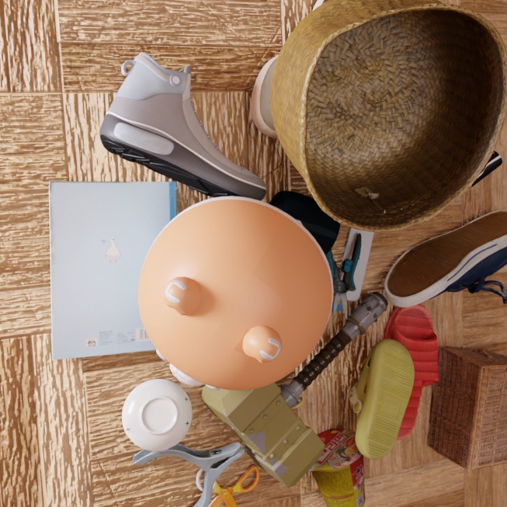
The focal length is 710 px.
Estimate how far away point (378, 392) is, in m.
1.117
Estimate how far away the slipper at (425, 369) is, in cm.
122.4
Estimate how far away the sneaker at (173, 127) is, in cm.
102.5
